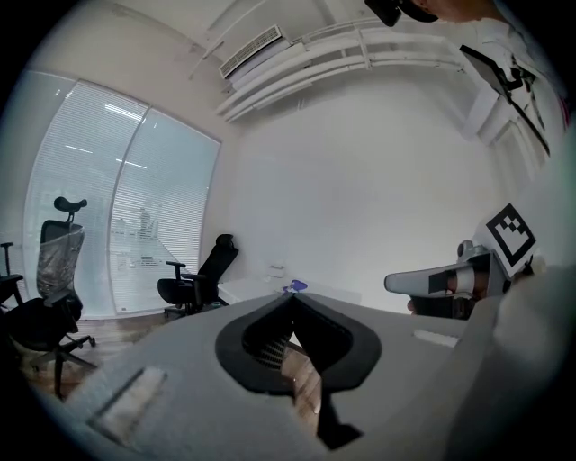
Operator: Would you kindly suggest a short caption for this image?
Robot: Wide-angle gripper view of an office
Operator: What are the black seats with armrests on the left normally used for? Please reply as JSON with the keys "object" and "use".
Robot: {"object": "office chair", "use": "sitting at a desk or table"}
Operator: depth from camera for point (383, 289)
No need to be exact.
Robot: 74 centimetres.
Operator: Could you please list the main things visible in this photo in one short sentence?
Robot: The photo shows office chairs, a glass partition with blinds, a white wall, overhead pipes, a light-coloured table and gripper parts.
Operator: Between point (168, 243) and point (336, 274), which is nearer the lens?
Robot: Point (336, 274), I think.
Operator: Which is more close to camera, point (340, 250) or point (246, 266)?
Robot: Should be point (340, 250).
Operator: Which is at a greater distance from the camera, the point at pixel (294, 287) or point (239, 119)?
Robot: Point (239, 119).
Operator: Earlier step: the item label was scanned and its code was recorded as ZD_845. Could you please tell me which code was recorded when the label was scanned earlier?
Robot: ZD_845
